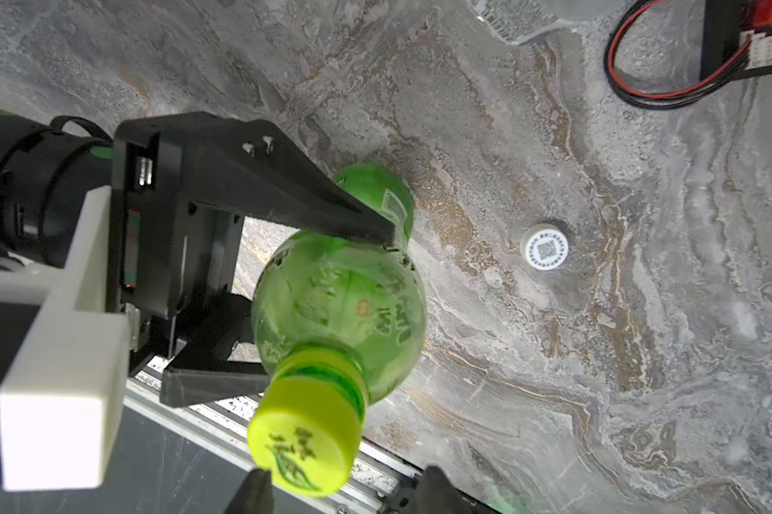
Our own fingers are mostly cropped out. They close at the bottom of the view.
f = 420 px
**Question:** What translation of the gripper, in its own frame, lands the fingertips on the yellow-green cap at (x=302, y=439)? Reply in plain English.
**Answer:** Move the gripper 1.2cm left, 0.2cm up and 1.2cm forward.

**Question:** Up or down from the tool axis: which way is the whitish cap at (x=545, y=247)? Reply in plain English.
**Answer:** For pointing at the whitish cap at (x=545, y=247), the required vertical shift in the gripper's frame is down.

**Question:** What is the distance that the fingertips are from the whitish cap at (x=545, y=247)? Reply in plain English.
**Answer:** Approximately 25.8cm.

